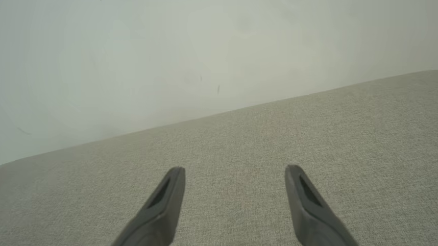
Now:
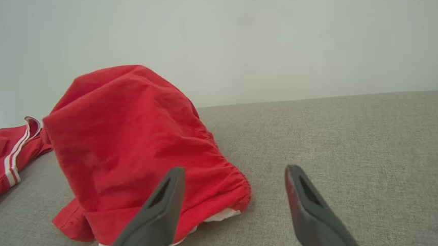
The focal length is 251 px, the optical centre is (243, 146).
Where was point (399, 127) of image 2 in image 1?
[267, 127]
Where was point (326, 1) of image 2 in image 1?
[216, 31]
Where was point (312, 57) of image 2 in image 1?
[215, 78]
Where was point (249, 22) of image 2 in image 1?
[154, 53]
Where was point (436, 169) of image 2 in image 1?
[283, 153]
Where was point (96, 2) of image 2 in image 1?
[2, 48]
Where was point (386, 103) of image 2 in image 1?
[265, 110]
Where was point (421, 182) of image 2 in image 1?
[271, 165]
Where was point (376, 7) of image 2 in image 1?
[256, 32]
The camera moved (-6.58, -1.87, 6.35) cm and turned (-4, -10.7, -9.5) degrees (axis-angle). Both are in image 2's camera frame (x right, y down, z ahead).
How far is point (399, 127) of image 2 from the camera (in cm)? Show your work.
Match in image 1: (267, 127)
Lens distortion: small
With the camera's turn undone = (267, 127) rotated by (4, 10.7, 9.5) degrees = (320, 117)
Disparity in x = 320 - 399 = -79 px
Pixels from centre = 320 - 243 = 77 px
Depth = (focal length * move right - pixels from centre * move ahead) / disparity = (251 * (-6.58) - 77 * 6.35) / (-79) = (-1651.58 - 488.95) / (-79) = -2140.53 / (-79) = 27.1 cm
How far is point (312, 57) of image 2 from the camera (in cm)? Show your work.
Match in image 1: (215, 78)
Lens distortion: small
With the camera's turn undone = (215, 78) rotated by (4, 10.7, 9.5) degrees = (275, 59)
Disparity in x = 275 - 312 = -37 px
Pixels from centre = 275 - 243 = 32 px
Depth = (focal length * move right - pixels from centre * move ahead) / disparity = (251 * (-6.58) - 32 * 6.35) / (-37) = (-1651.58 - 203.2) / (-37) = -1854.78 / (-37) = 50.1 cm
